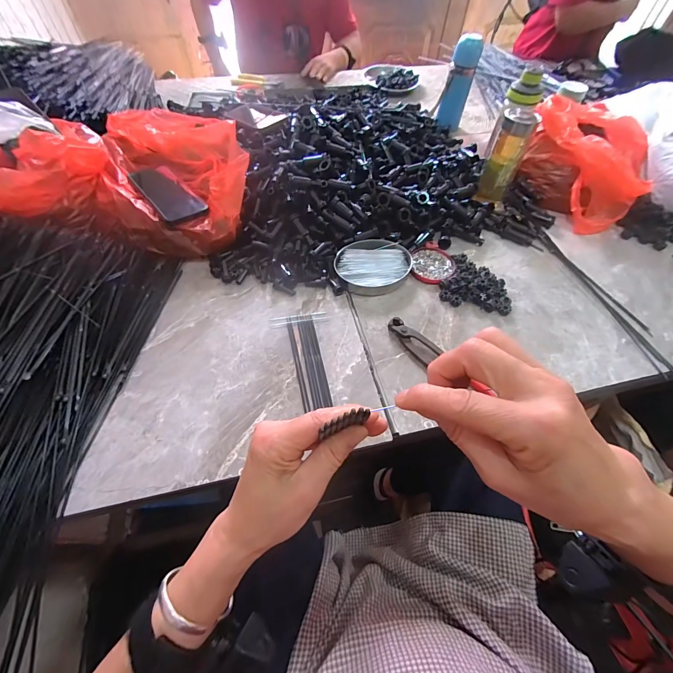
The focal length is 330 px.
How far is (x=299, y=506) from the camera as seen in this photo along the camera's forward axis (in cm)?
22.6

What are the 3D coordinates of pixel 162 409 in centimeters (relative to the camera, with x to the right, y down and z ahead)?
(-23.1, 9.7, 43.3)

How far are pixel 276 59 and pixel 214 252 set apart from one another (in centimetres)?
97.8

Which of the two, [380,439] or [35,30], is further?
[35,30]

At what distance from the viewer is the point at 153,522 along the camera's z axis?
100.3 cm

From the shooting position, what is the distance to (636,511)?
0.18 meters

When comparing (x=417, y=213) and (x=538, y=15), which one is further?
(x=538, y=15)

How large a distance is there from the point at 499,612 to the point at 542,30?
165.1 centimetres

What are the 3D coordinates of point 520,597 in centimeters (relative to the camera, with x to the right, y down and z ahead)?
(24.0, 34.0, 42.5)

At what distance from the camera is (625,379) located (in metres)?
0.47

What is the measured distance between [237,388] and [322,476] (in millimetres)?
255

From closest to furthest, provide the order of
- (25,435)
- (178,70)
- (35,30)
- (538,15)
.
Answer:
(25,435) < (35,30) < (538,15) < (178,70)

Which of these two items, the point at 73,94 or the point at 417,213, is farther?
the point at 73,94

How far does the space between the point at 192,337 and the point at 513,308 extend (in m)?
0.52

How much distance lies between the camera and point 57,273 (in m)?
0.45

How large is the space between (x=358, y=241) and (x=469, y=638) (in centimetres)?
58.2

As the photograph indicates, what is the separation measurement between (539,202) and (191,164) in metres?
0.70

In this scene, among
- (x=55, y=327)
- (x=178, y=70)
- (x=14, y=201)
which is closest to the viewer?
(x=55, y=327)

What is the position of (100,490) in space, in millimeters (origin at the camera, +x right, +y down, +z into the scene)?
(-273, 178, 376)

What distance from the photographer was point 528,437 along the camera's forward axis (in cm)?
16.1

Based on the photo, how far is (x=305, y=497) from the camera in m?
0.23

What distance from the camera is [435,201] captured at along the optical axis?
0.63m

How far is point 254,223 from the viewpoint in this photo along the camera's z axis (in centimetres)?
57.4
